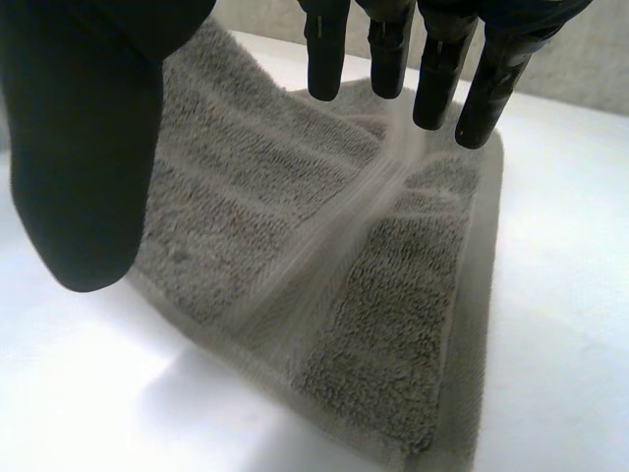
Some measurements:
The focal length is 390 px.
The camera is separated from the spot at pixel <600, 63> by 55.4 cm.
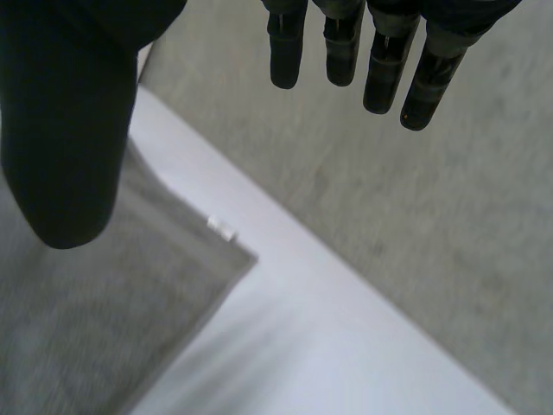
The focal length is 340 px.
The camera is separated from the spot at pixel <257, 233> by 65.2 cm.
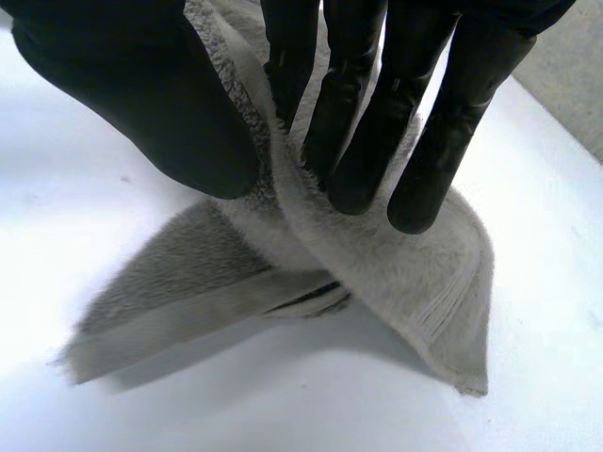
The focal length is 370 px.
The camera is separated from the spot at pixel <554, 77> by 62.1 cm.
